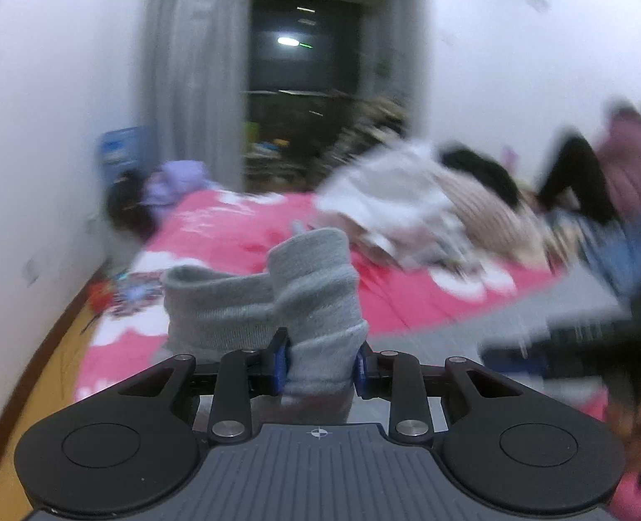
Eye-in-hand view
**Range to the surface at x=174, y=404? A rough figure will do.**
Approx. 0.07 m

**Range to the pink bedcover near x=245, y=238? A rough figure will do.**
Approx. 0.62 m

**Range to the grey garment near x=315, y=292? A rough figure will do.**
Approx. 0.13 m

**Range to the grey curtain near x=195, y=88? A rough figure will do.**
Approx. 1.37 m

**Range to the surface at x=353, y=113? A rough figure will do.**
Approx. 3.20 m

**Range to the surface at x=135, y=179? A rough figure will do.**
Approx. 1.04 m

